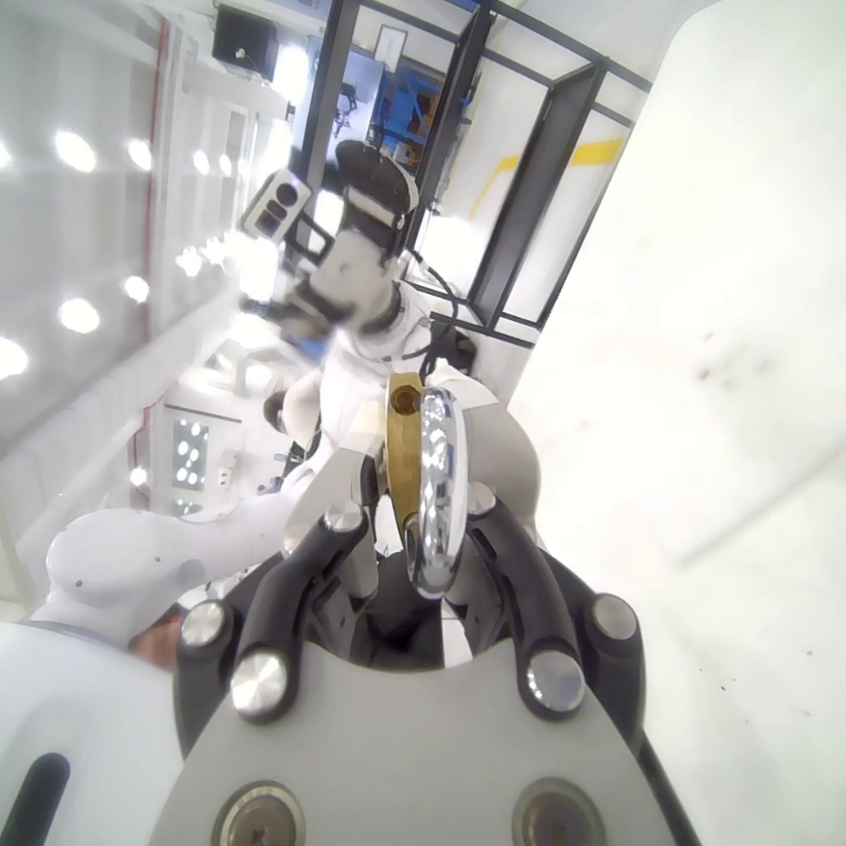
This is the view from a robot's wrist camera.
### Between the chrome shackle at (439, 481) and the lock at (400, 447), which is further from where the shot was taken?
the lock

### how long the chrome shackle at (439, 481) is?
approx. 45 mm

